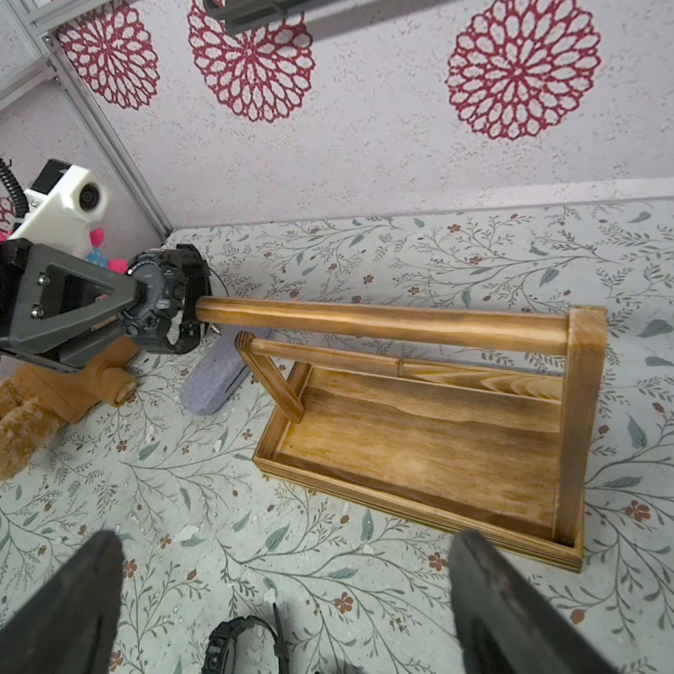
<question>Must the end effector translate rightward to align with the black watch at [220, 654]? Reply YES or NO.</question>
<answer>NO</answer>
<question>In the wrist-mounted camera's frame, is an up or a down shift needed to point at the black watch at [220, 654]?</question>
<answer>Down, toward the black watch at [220, 654].</answer>
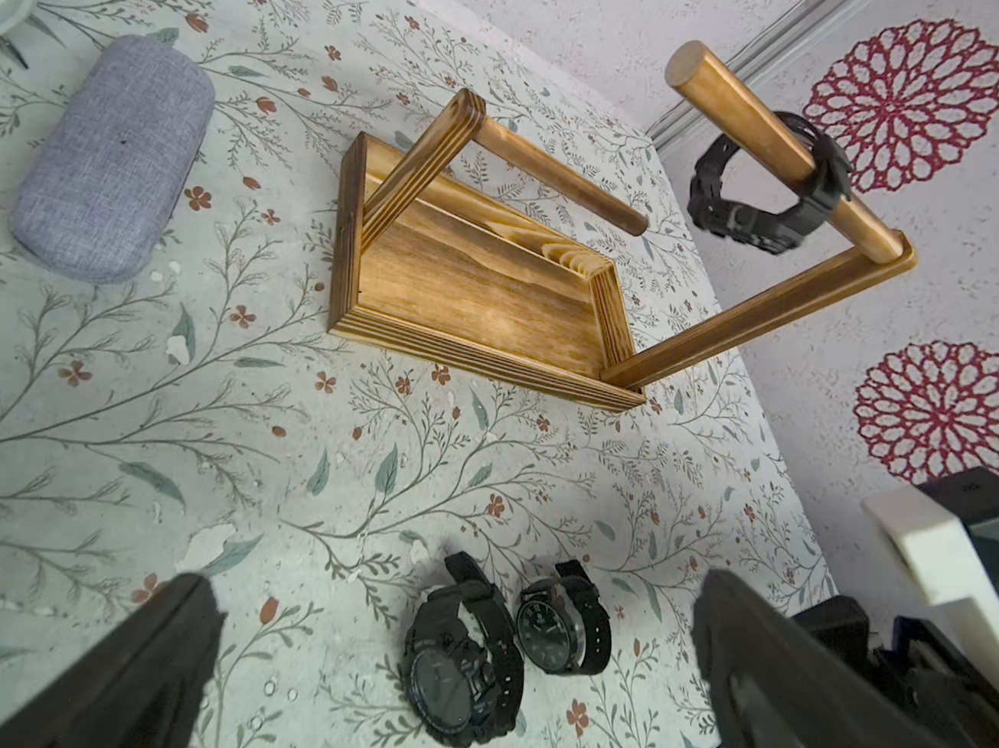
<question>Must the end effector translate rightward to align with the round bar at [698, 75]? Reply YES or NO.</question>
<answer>YES</answer>
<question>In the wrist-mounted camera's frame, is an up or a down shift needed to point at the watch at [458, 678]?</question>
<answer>Down, toward the watch at [458, 678].</answer>
